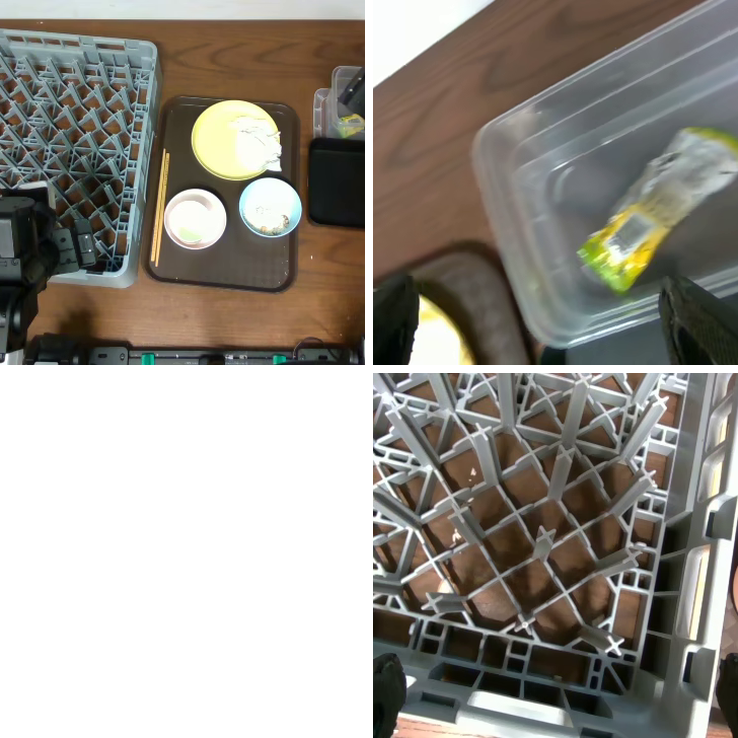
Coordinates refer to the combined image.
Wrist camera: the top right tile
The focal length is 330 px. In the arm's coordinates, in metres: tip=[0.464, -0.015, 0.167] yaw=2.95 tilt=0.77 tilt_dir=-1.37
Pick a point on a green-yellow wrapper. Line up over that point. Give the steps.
Green-yellow wrapper: at (663, 207)
Spot straight below the gripper: (609, 285)
Offset right in the image ≈ 0.041 m
Offset up in the image ≈ 0.050 m
Image right, in the arm's axes = (cos(yaw), sin(yaw)) = (cos(2.95), sin(2.95)) = (-0.982, 0.190)
Image up, in the arm's axes = (-sin(yaw), cos(yaw)) = (-0.190, -0.982)
Move = offset right × image right + offset up × image up = 0.041 × (-0.982, 0.190) + 0.050 × (-0.190, -0.982) = (-0.050, -0.041) m
New position = tip + move = (0.464, -0.015) + (-0.050, -0.041) = (0.414, -0.056) m
Distance to move = √((-0.050)² + (-0.041)²) = 0.065 m
Lined up to begin with (within 0.02 m)? 0.065 ≥ 0.02, so no
